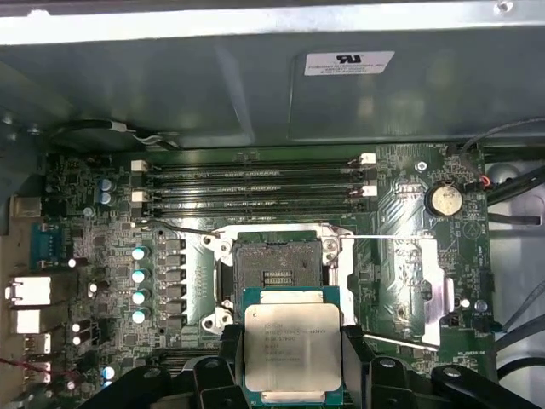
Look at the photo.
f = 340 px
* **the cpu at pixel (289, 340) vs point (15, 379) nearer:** The cpu at pixel (289, 340)
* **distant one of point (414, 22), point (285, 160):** Point (285, 160)
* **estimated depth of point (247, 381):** 15 centimetres
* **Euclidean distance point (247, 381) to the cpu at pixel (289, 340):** 3 centimetres
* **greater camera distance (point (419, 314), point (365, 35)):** Point (419, 314)
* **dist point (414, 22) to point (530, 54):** 6 centimetres
